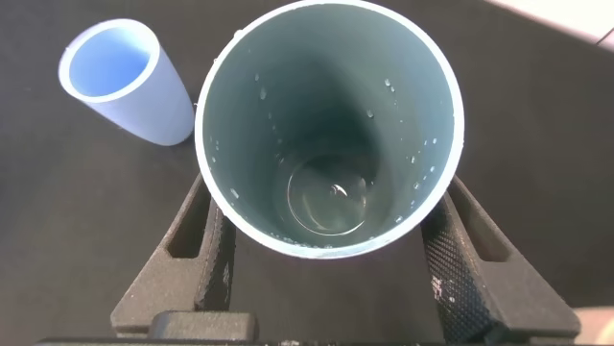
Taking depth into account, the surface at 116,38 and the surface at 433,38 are 0.317 m apart.
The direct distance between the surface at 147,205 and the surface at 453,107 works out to 0.298 m.
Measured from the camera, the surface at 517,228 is 0.267 m away.
